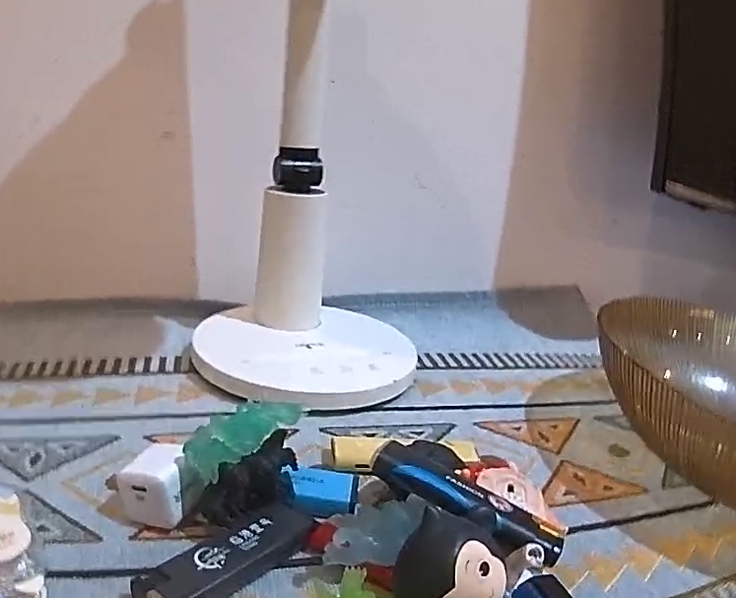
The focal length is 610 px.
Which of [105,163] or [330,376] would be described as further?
[105,163]

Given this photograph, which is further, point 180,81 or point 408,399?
point 180,81

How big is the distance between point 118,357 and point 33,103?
0.703ft

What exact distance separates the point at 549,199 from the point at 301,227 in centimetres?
26.8

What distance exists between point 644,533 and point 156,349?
34.4 cm

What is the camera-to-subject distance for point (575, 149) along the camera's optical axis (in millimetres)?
555

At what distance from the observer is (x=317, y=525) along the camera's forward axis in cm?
24.3

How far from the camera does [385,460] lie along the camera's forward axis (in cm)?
22.7

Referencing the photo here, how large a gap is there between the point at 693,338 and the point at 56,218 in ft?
1.71

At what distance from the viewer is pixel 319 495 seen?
0.26 metres

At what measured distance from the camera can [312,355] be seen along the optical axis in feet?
1.31

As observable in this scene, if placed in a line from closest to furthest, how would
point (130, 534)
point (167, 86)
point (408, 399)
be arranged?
point (130, 534)
point (408, 399)
point (167, 86)

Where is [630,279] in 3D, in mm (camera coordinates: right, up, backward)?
(288, 31, -621)

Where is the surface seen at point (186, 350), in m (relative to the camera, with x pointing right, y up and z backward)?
(-0.130, -0.036, -0.423)

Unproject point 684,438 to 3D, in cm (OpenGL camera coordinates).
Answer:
(16.9, -6.4, -28.2)

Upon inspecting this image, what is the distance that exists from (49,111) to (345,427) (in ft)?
1.07

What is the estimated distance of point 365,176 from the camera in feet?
1.66

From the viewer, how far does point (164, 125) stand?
1.450 feet

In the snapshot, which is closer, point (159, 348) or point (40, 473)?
point (40, 473)

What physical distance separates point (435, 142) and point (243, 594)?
0.41 m

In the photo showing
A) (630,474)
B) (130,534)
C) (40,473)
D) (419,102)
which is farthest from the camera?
(419,102)

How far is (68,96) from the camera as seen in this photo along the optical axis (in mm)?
411

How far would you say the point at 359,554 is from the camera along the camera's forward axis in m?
0.22
